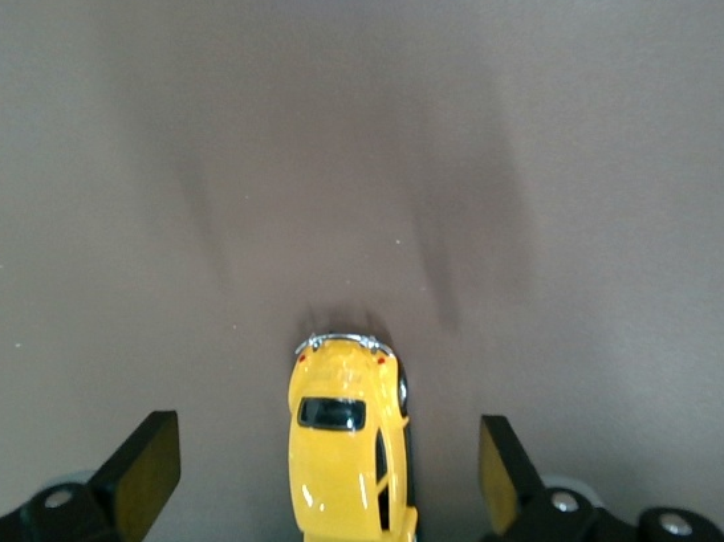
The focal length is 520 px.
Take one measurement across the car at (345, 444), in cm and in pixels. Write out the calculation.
Actual size: about 4.9 cm
Opposite edges: (289, 445), (409, 443)
Size in the image = sqrt((409 - 289)^2 + (445 - 443)^2) = 120 px
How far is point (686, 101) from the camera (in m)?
0.165
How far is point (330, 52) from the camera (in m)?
0.192
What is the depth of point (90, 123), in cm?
22.6
